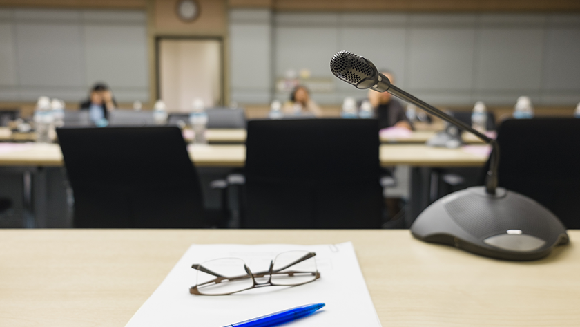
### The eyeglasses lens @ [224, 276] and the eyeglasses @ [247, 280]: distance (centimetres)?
2.4

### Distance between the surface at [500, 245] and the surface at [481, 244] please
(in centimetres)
2.1

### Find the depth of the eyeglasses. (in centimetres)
57.8

